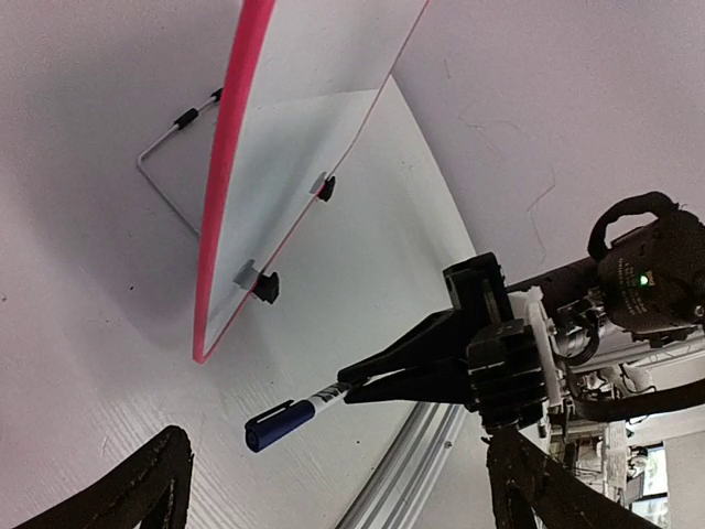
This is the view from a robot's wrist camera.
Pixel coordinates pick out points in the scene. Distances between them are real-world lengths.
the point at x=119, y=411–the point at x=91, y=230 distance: 5 inches
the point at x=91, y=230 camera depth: 9 inches
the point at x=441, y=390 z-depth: 7 inches
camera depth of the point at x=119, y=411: 8 inches
